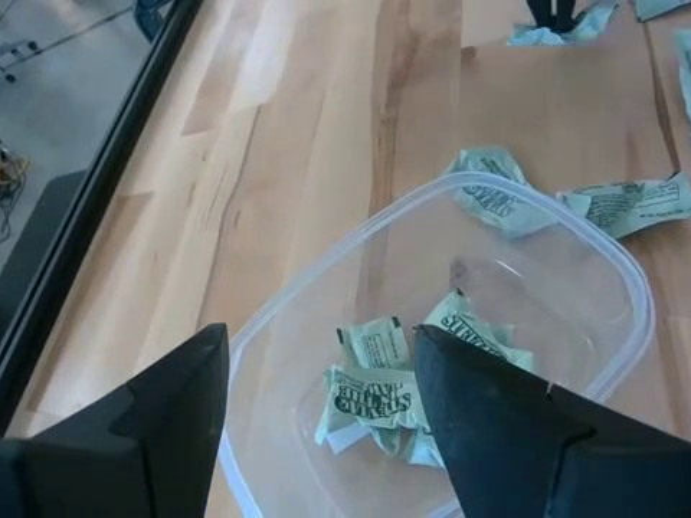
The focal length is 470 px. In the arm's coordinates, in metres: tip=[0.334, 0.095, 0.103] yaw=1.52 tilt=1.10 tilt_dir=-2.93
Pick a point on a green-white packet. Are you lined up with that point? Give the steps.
Green-white packet: at (626, 206)
Going straight down, the gripper lands at: (418, 453)
Gap right in the image ≈ 0.098 m
Gap up in the image ≈ 0.075 m
Image right, in the arm's axes = (cos(yaw), sin(yaw)) = (cos(1.52), sin(1.52)) = (0.051, 0.999)
Image up, in the arm's axes = (-sin(yaw), cos(yaw)) = (-0.999, 0.051)
Move = gap right · image right + gap up · image up = 0.098 · (0.051, 0.999) + 0.075 · (-0.999, 0.051) = (-0.070, 0.102) m
New position = tip + move = (0.334, 0.095) + (-0.070, 0.102) = (0.264, 0.197) m
Distance to move = √((-0.070)² + 0.102²) = 0.124 m
Lined up (within 0.02 m)? 0.124 ≥ 0.02, so no
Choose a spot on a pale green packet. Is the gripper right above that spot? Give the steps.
Pale green packet: at (485, 202)
Going straight down, the gripper lands at: (418, 453)
Gap right in the image ≈ 0.052 m
Gap up in the image ≈ 0.101 m
Image right, in the arm's axes = (cos(yaw), sin(yaw)) = (cos(1.52), sin(1.52)) = (0.051, 0.999)
Image up, in the arm's axes = (-sin(yaw), cos(yaw)) = (-0.999, 0.051)
Move = gap right · image right + gap up · image up = 0.052 · (0.051, 0.999) + 0.101 · (-0.999, 0.051) = (-0.098, 0.057) m
New position = tip + move = (0.334, 0.095) + (-0.098, 0.057) = (0.236, 0.152) m
Distance to move = √((-0.098)² + 0.057²) = 0.113 m
Lined up (within 0.02 m)? 0.113 ≥ 0.02, so no
